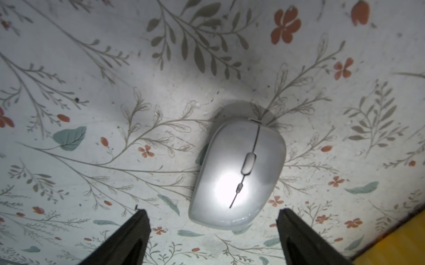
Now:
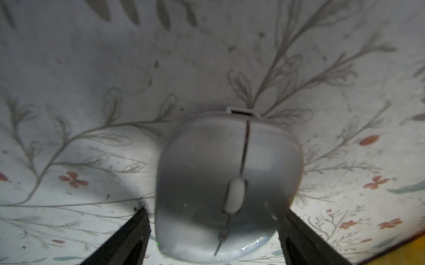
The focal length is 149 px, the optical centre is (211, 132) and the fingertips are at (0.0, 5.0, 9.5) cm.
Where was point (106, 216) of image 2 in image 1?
[152, 184]
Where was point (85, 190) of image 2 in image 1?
[149, 160]
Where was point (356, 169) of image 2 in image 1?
[321, 168]
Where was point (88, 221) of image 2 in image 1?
[139, 186]
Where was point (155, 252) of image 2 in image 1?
[172, 227]
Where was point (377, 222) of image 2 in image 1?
[343, 219]
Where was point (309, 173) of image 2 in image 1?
[292, 167]
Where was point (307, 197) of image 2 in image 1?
[291, 187]
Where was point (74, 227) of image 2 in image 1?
[126, 190]
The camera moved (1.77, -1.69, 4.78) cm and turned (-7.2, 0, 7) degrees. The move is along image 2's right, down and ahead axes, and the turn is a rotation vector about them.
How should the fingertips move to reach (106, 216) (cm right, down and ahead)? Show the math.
Match in image 1: (152, 184)
Lens distortion: small
With the camera's turn undone = (152, 184) rotated by (7.2, 0, -7) degrees = (160, 170)
Disparity in x = 160 - 106 = 54 px
Pixels from centre = 160 - 211 = -51 px
Depth = (focal length × move right - pixels from centre × move ahead) / disparity = (149 × 1.77 - (-51) × 4.78) / 54 = (263.73 - (-243.78)) / 54 = 507.51 / 54 = 9.4 cm
Right of the camera ≈ -6.7 cm
Down from the camera ≈ 5.0 cm
Offset = (right, down, depth) - fingertips = (-6.7, 5.0, 9.4) - (0.0, 5.0, 9.5) = (-6.7, 0.0, -0.1) cm
Between the fingers? no
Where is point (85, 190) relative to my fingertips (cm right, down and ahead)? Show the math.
Match in image 1: (149, 160)
Lens distortion: small
With the camera's turn undone = (149, 160) rotated by (7.2, 0, -7) degrees = (153, 148)
Disparity in x = 153 - 85 = 68 px
Pixels from centre = 153 - 211 = -58 px
Depth = (focal length × move right - pixels from centre × move ahead) / disparity = (149 × 1.77 - (-58) × 4.78) / 68 = (263.73 - (-277.24)) / 68 = 540.97 / 68 = 8.0 cm
Right of the camera ≈ -6.7 cm
Down from the camera ≈ 2.9 cm
Offset = (right, down, depth) - fingertips = (-6.7, 2.9, 8.0) - (0.0, 5.0, 9.5) = (-6.7, -2.1, -1.5) cm
Between the fingers? no
